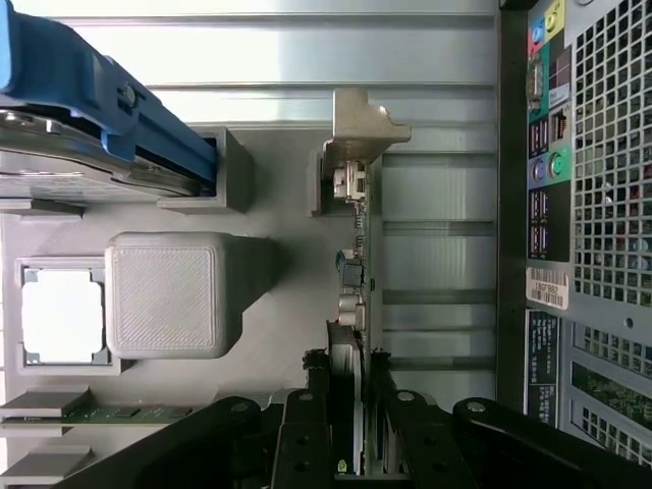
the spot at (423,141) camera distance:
23.2 centimetres
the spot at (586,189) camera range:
16.8 centimetres
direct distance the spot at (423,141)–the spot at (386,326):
11.0 centimetres
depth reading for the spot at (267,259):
20.8 centimetres
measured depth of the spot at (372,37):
23.1 centimetres
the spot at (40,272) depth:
21.6 centimetres
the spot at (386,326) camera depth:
23.6 centimetres
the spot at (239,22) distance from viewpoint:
23.3 centimetres
